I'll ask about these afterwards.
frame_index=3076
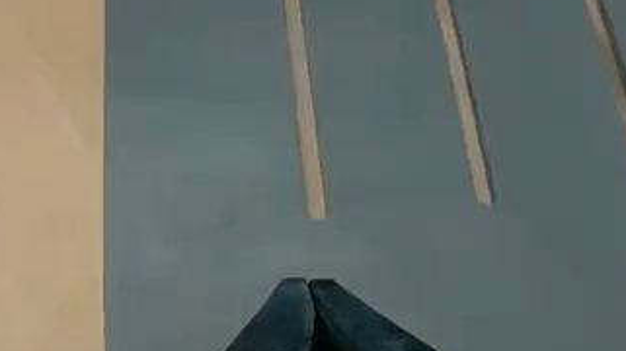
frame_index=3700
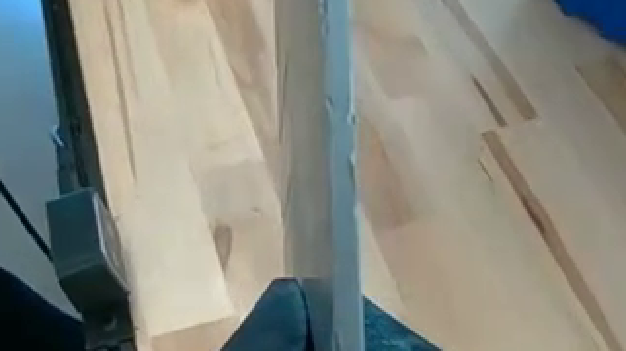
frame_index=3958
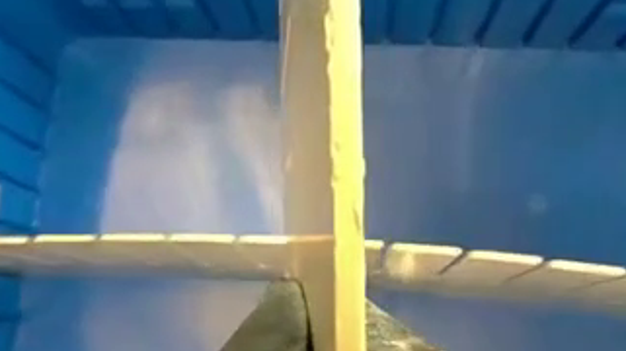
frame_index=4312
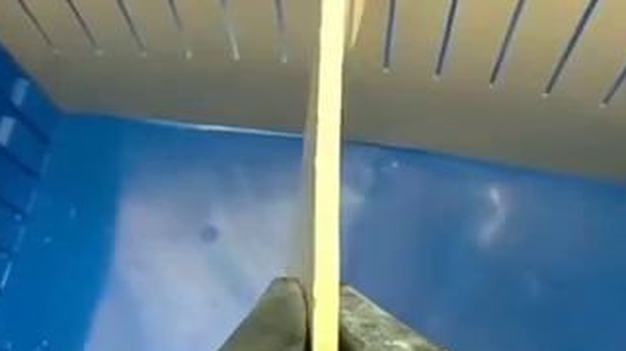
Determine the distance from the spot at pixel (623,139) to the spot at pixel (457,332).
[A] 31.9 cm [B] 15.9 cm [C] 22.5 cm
[B] 15.9 cm
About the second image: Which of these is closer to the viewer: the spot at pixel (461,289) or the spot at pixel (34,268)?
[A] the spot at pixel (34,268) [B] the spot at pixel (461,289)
[B] the spot at pixel (461,289)
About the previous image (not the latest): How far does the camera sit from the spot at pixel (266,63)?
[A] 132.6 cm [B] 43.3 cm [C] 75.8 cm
[B] 43.3 cm
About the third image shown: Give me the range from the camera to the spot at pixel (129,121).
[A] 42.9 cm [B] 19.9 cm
[A] 42.9 cm
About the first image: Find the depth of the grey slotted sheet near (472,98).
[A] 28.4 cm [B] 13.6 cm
[B] 13.6 cm
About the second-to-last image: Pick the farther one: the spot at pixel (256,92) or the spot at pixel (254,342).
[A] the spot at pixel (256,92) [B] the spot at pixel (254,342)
[A] the spot at pixel (256,92)
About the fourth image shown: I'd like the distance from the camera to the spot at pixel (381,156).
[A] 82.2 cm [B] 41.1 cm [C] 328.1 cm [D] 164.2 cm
[B] 41.1 cm
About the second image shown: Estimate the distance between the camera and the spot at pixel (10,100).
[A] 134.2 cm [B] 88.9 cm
[A] 134.2 cm
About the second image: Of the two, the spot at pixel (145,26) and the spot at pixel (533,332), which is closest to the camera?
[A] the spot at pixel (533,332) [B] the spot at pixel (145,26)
[A] the spot at pixel (533,332)
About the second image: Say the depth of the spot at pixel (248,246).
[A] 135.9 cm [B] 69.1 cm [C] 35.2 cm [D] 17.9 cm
[C] 35.2 cm
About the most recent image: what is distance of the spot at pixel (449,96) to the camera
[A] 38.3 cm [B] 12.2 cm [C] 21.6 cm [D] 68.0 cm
[A] 38.3 cm
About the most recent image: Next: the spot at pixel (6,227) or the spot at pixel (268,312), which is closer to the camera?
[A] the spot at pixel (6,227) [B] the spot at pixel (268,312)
[B] the spot at pixel (268,312)
